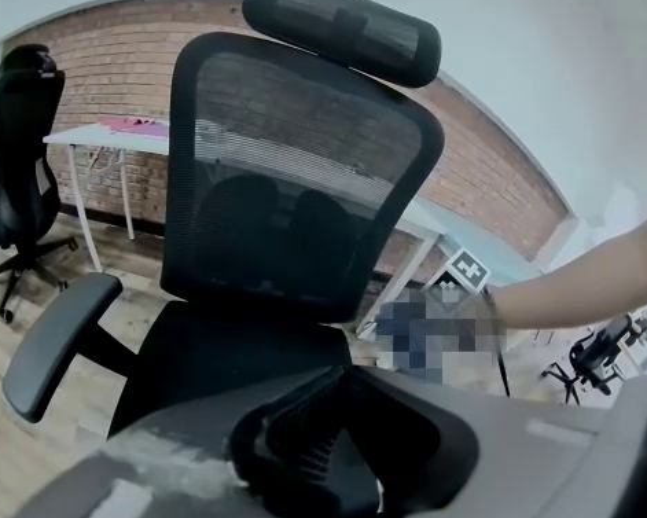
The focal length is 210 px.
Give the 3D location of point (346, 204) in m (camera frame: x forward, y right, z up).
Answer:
(0.378, 0.043, 0.103)

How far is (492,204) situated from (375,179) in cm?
148.7

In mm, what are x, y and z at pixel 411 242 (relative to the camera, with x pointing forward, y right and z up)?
(1406, 629, 121)

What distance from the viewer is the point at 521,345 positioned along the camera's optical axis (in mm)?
1478

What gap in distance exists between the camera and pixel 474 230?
105.4 cm

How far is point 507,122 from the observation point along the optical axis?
2.674ft

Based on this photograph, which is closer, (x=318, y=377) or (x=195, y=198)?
(x=318, y=377)

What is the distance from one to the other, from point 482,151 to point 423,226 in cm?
94.6

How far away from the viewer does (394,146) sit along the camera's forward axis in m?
0.348

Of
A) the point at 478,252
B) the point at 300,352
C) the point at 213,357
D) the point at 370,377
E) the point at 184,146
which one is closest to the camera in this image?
the point at 370,377

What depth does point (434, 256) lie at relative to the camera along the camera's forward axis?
1.504 m

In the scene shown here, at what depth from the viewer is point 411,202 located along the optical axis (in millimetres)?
896

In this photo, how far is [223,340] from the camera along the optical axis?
1.359 feet

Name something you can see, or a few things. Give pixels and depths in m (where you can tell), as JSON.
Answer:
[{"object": "headrest", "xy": [341, 26]}, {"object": "office chair", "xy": [296, 187], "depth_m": 0.355}]

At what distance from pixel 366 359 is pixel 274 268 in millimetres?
849

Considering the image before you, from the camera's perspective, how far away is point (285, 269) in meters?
0.413

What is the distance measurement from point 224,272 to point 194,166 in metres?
0.204
